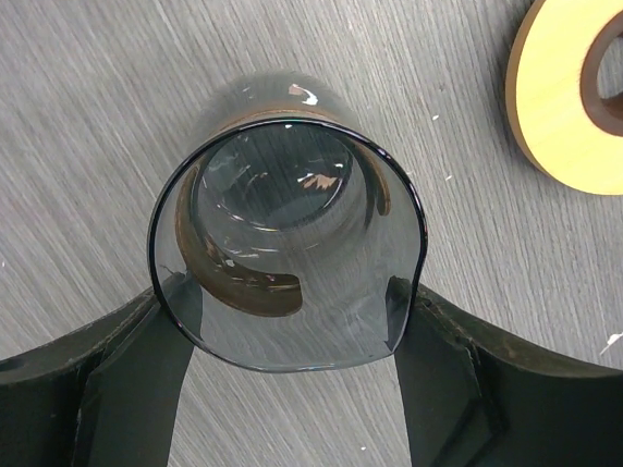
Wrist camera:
depth of the spot at pixel column 94, row 420
[A] 7.3 centimeters [B] 11.9 centimeters
-> [A]
Okay, how far behind the spot at pixel column 220, row 289 does the spot at pixel column 574, row 230 sit?
[A] 3.1 centimeters [B] 6.1 centimeters [C] 23.4 centimeters [D] 12.0 centimeters
-> [D]
What's the distance to the spot at pixel column 302, row 415 from the camera position?
[A] 15.6 centimeters [B] 30.1 centimeters
-> [B]
Order the spot at pixel column 561, row 94 and the spot at pixel column 130, row 295 by distance to the camera: which is closest?
[A] the spot at pixel column 130, row 295 [B] the spot at pixel column 561, row 94
-> [B]
Can you tell how far the spot at pixel column 21, row 305 is from the camera?
[A] 114.3 centimeters [B] 12.5 centimeters [C] 54.6 centimeters [D] 26.1 centimeters
-> [D]
Please determine how far apart the spot at pixel column 220, row 289 and the spot at pixel column 130, row 295 are.
[A] 8.6 centimeters [B] 15.2 centimeters
-> [B]
